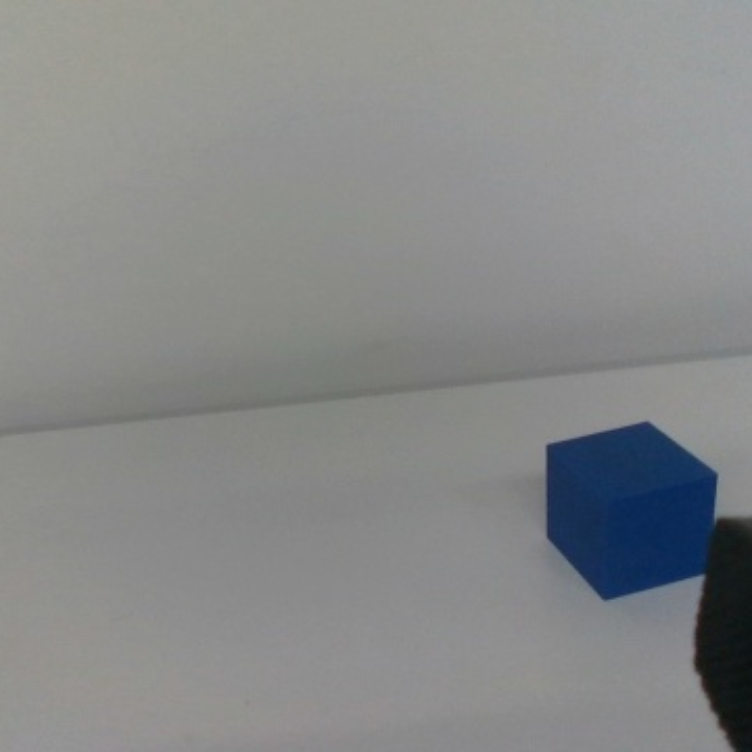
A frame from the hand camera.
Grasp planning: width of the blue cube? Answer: about 75 mm
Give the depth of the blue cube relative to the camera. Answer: about 386 mm
